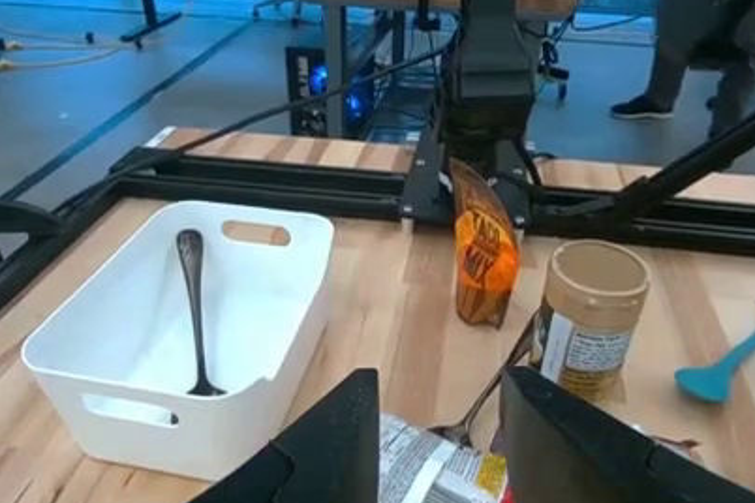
**Question:** How much reach is still needed along the approach axis to get level with the packet seen at 487,246 (inches)?
**Answer:** 13.6 in or so.

**Question:** How much reach is still needed along the approach axis to get level with the metal spoon seen at 190,244 (inches)?
**Answer:** 14.3 in or so.

**Question:** With a tolerance of 1.8 in, is the gripper pointed at the packet seen at 487,246?
**Answer:** No.

**Question:** Looking at the image, how far left or right of the fingertips is the metal spoon seen at 190,244 (inches)?
**Answer:** It comes to 6.7 in to the left.

